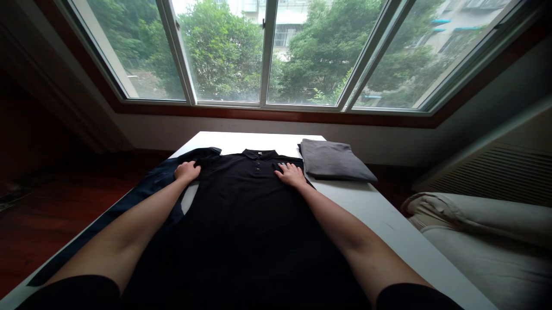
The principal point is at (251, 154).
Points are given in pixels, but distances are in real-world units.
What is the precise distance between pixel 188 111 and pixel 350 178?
1.630 metres

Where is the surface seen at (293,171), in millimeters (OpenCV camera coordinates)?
(167, 92, 539)

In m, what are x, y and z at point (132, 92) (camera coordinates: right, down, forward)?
(-1.377, -0.947, 1.550)

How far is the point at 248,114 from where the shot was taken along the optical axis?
60.11 inches

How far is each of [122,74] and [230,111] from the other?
1.183m

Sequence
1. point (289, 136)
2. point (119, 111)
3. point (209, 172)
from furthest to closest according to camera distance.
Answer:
point (119, 111) → point (289, 136) → point (209, 172)

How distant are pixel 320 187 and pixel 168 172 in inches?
24.61

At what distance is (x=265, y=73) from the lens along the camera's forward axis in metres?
1.072

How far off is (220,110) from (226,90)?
14.540 feet

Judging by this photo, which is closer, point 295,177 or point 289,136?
point 295,177

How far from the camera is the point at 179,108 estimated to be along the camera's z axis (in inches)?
56.80

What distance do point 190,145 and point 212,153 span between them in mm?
252

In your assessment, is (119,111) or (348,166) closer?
(348,166)

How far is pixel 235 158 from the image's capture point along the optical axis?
2.217 feet

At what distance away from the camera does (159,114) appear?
4.909ft

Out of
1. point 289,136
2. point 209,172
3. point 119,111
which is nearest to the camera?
point 209,172

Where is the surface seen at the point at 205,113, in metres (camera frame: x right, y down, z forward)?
(-0.532, -0.618, 1.547)

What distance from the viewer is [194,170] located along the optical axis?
1.727ft

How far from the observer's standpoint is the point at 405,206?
43.70 inches

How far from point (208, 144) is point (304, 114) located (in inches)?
44.81

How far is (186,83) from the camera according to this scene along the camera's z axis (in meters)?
1.178

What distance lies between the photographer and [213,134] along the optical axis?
97.2 centimetres
